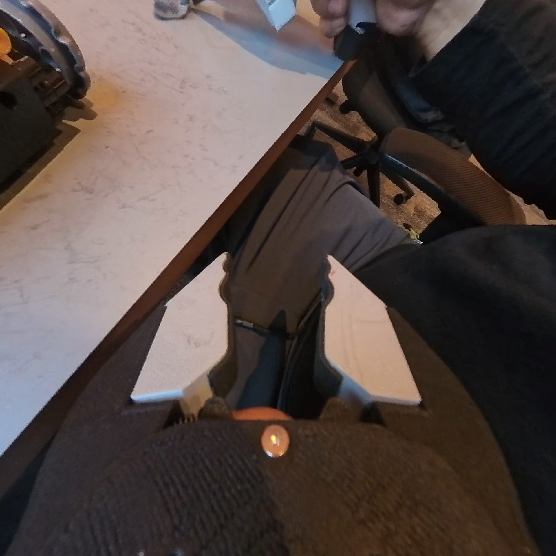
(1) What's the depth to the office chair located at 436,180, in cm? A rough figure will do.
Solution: roughly 28 cm
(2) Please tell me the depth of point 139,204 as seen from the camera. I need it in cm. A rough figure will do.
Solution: roughly 11 cm
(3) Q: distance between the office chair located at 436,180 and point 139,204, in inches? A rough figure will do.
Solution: roughly 13 in
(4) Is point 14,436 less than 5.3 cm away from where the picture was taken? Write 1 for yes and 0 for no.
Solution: 0
